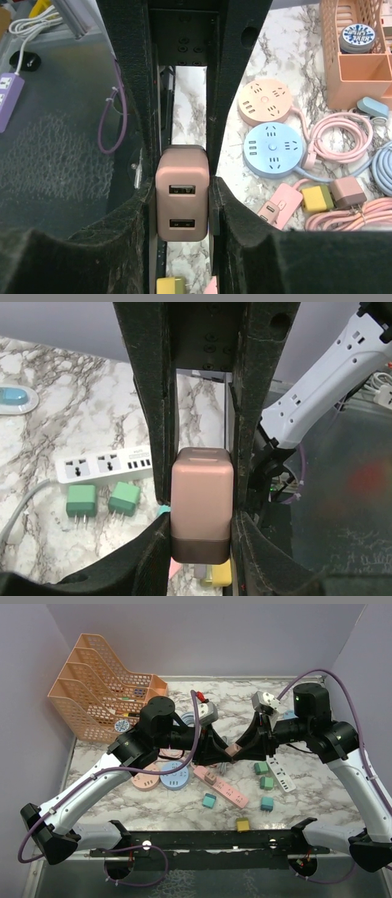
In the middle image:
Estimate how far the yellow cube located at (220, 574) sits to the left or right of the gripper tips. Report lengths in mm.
right by 13

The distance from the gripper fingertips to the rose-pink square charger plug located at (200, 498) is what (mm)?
21

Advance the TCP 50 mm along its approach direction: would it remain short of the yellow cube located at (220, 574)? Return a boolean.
true

